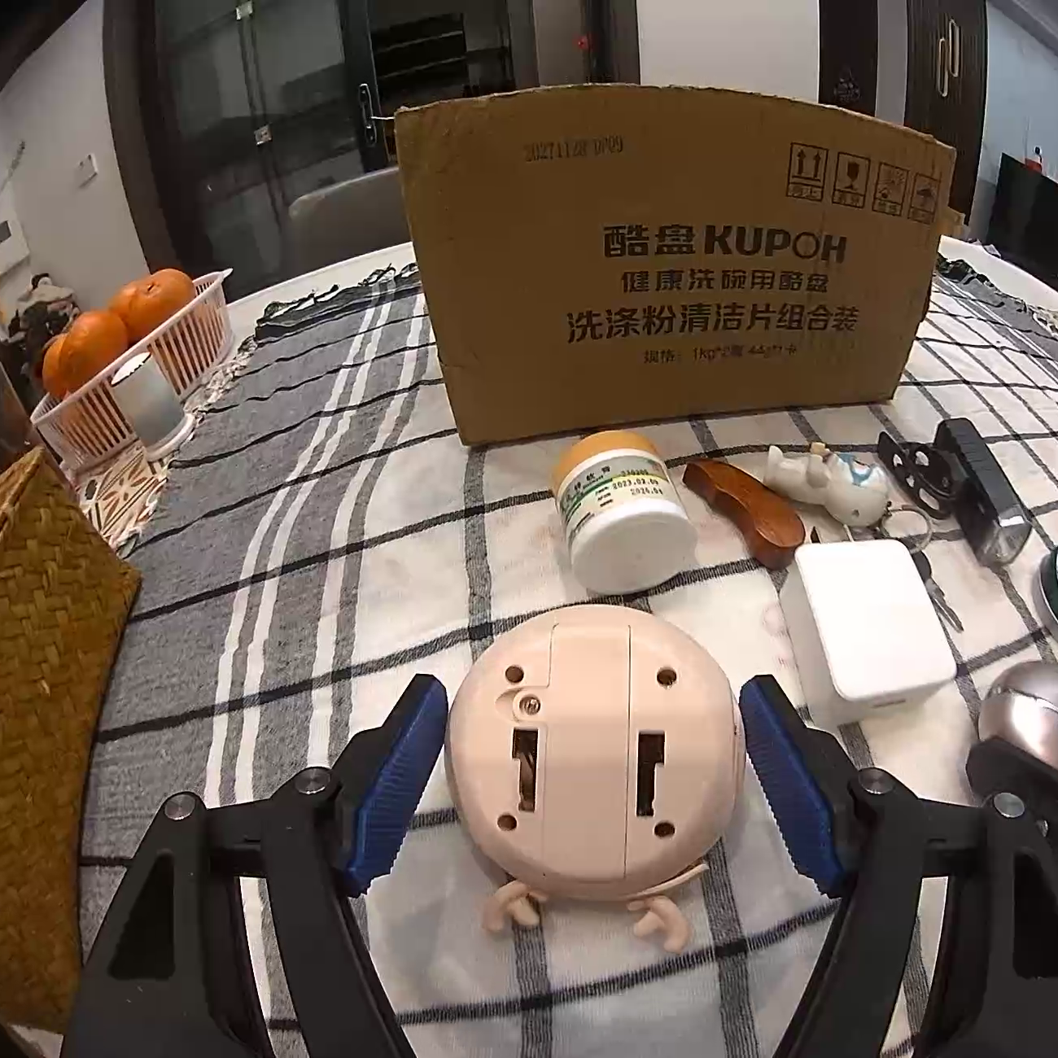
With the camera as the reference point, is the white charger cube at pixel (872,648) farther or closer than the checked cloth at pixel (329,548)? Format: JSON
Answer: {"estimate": "closer"}
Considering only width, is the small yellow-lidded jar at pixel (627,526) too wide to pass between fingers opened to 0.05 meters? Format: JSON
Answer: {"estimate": false}
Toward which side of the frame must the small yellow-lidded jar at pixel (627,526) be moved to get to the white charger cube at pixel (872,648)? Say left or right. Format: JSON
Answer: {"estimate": "right"}
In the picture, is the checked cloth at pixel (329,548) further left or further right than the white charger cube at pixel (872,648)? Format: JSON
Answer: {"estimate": "left"}
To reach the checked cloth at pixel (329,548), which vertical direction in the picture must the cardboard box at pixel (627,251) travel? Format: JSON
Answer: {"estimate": "down"}
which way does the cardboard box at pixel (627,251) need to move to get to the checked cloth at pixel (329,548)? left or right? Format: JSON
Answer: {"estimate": "left"}
